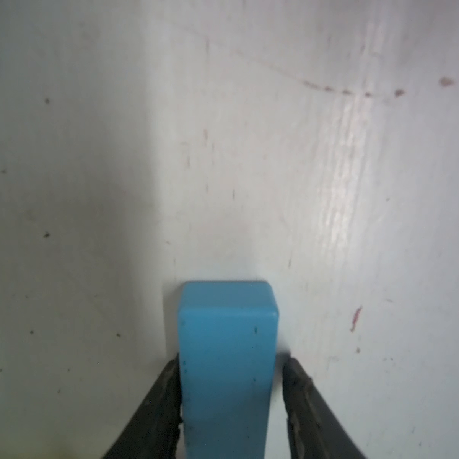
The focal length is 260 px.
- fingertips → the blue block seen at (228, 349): 2.6 cm.
